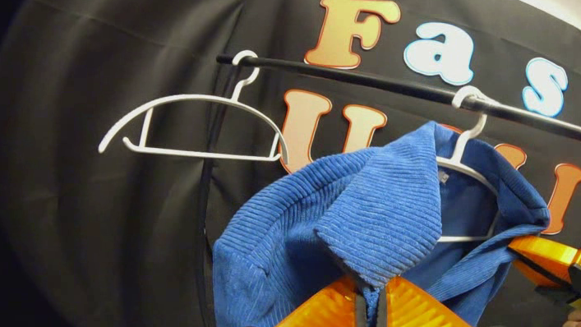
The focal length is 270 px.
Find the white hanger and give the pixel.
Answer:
[477,129]

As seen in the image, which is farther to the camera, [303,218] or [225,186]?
[225,186]

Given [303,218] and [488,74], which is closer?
[303,218]

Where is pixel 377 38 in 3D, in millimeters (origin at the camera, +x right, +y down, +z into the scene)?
(242, -434, 680)

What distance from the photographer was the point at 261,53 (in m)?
0.836

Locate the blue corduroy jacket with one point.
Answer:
(311,227)

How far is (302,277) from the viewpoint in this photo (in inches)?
6.49

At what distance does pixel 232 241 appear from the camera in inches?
6.73

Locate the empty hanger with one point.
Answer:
(195, 124)

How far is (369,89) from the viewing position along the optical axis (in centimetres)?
68.8

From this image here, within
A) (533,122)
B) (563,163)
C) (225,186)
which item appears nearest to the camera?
(533,122)

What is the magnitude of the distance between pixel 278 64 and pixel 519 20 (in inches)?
34.86

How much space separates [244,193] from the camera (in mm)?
973

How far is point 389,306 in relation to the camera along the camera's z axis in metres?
0.093

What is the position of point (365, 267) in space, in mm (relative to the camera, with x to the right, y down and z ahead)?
(32, 58, 115)

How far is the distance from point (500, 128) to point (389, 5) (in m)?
0.577

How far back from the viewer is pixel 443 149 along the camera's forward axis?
22.5cm

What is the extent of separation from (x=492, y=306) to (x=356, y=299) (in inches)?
40.49

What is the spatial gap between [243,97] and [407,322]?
0.896m

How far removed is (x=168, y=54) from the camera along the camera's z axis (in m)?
0.640
